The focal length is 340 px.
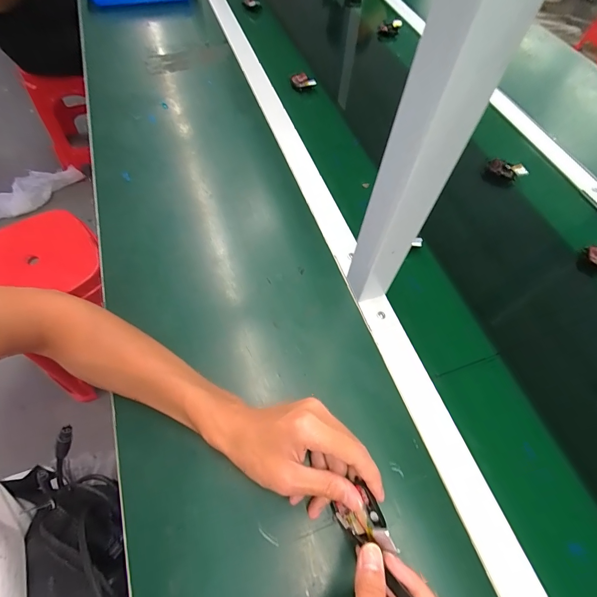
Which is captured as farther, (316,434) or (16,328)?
(16,328)

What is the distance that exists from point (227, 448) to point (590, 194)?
2.182 feet

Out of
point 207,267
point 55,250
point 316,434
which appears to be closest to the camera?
point 316,434

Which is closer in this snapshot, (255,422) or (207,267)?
(255,422)

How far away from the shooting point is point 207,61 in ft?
2.36

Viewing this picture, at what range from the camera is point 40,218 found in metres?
0.79

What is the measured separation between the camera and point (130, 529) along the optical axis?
314mm

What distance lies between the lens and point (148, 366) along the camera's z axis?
0.33 metres

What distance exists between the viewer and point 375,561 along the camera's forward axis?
0.26m

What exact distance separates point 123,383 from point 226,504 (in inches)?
6.05

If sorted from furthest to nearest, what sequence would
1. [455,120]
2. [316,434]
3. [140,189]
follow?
[140,189]
[316,434]
[455,120]

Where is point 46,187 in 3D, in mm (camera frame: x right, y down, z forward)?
(-994, -436, 1327)

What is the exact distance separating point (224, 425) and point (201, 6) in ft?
2.98

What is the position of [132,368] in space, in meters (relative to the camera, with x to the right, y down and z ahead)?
(-0.161, 0.068, 0.326)

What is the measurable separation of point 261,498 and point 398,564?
13.1 centimetres

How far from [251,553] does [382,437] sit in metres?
0.17

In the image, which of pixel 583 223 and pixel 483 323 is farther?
pixel 483 323

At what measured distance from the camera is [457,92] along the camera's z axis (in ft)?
0.67

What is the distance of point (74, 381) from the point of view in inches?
38.79

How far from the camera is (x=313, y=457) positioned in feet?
1.02

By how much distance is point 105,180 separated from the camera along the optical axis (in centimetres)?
55.8

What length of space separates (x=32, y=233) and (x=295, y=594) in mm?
879

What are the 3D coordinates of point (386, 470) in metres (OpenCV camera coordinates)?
(0.089, 0.173, 0.340)
